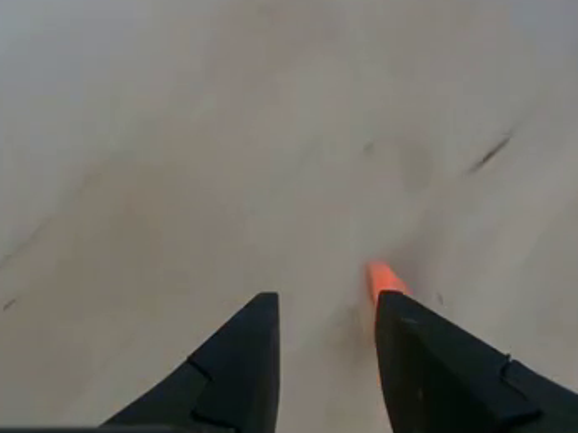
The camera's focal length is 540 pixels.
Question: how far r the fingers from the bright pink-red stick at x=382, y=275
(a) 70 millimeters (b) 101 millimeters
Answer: b

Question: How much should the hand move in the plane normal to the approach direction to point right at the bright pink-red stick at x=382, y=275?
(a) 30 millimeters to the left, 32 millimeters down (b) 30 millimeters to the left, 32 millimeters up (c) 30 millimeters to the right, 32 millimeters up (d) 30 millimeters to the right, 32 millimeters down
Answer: d

